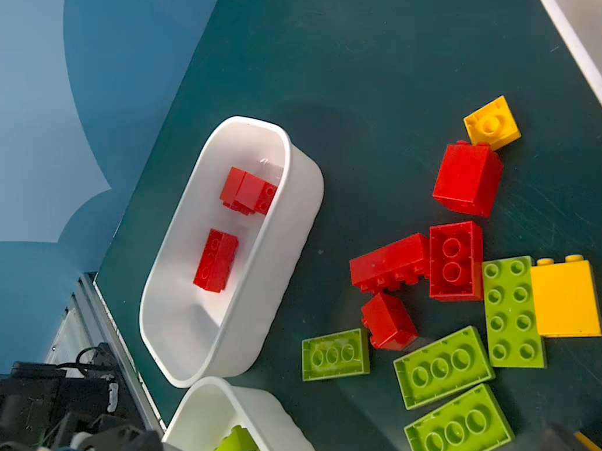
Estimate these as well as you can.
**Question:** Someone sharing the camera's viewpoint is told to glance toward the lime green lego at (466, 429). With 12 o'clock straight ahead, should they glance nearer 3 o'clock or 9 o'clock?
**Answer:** 3 o'clock.

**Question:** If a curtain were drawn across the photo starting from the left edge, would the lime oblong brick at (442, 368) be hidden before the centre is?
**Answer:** No.

